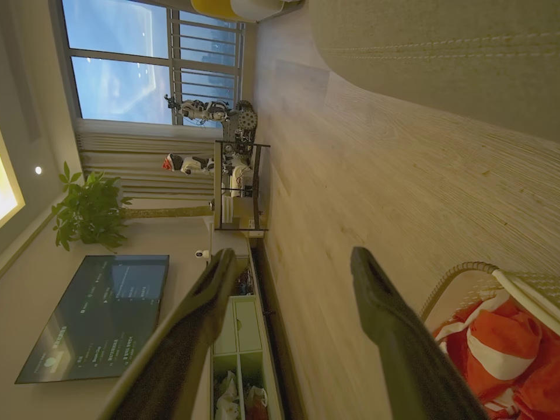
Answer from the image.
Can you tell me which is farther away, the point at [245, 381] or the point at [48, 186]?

the point at [48, 186]

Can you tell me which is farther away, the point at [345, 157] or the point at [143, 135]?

the point at [143, 135]

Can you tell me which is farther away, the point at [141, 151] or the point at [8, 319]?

the point at [141, 151]

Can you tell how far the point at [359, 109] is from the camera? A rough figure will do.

3 ft

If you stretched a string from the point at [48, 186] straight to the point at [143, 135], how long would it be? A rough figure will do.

4 ft

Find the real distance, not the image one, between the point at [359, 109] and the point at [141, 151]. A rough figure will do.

11 ft

